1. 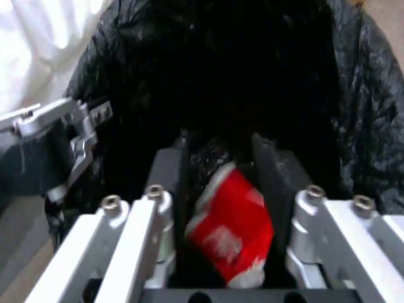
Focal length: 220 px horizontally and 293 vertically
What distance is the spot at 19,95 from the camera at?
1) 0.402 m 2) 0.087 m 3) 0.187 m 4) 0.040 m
1
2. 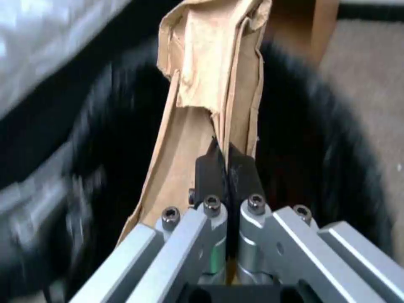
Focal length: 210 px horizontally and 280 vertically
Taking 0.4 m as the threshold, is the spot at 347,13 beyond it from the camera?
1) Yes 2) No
1
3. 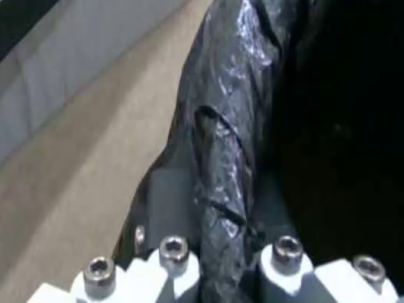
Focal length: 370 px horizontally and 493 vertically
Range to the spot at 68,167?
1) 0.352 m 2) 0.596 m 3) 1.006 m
2
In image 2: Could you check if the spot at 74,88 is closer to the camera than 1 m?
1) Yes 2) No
1
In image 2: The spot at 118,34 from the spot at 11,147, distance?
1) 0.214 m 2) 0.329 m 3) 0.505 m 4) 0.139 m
2
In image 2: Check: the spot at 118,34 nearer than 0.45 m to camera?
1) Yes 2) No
2
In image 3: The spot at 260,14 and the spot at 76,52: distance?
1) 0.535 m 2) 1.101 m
1
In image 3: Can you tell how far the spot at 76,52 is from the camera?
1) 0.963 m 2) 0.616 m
2
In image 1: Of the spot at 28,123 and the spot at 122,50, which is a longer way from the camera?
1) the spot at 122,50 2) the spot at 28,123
1
